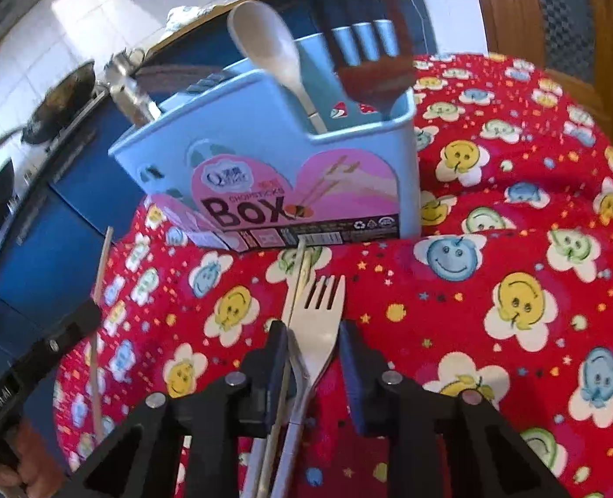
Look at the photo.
1. So how far away from us is point (363,110) in this picture (inches)? Tell me briefly.
It's 5.8 inches away.
2. Could you tell me how far apart point (170,357) and point (412,352) really are (inches)? Tell me briefly.
About 6.1 inches.
3. Given point (99,293) and point (170,357), return the one closer to the camera. Tell me briefly.
I'd say point (99,293).
4. Guess how far point (419,216) is from the lens. Give it in inches. Tell me briefly.
Around 5.7 inches.
5. Depth order question: does point (330,146) come after point (370,230) going away from the camera? Yes or no?
No.
6. How far into the scene is point (412,352), counting from the camera (inches)? Tell me briefly.
Its depth is about 4.1 inches.
